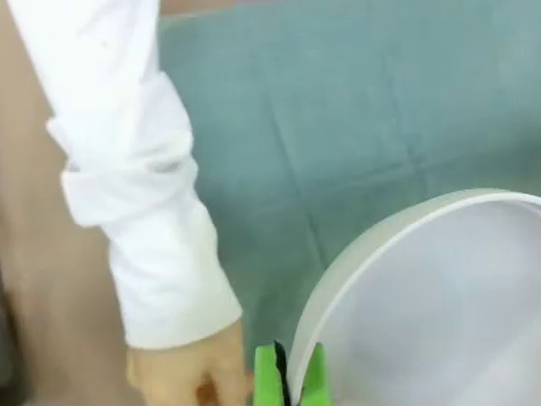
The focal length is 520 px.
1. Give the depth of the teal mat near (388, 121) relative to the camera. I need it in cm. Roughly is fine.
46 cm
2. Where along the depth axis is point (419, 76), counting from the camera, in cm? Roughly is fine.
47 cm
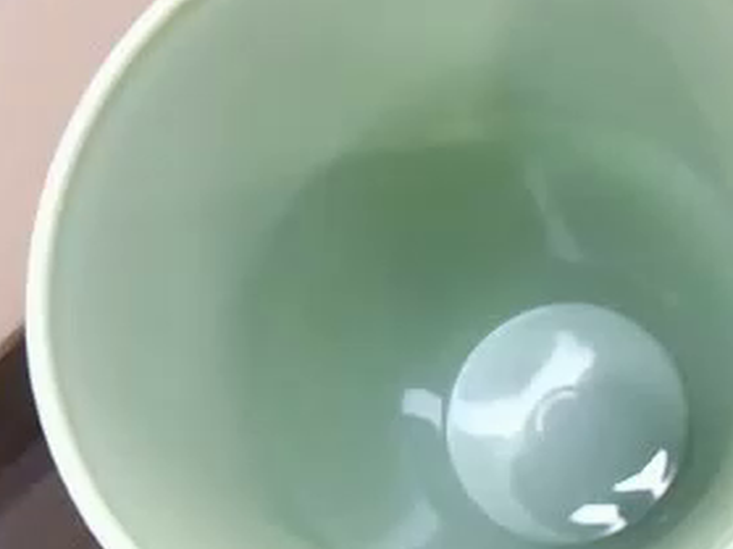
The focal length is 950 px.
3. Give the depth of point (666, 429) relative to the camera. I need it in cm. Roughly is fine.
20 cm
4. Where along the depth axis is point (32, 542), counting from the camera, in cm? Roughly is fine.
25 cm
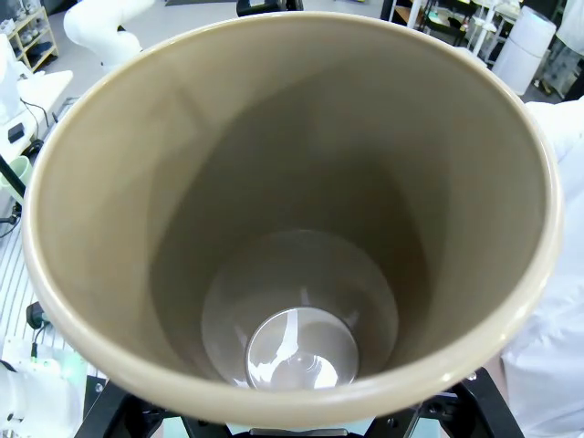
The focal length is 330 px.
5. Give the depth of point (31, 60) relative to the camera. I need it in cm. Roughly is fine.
215 cm
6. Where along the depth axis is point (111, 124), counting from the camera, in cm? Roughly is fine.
8 cm
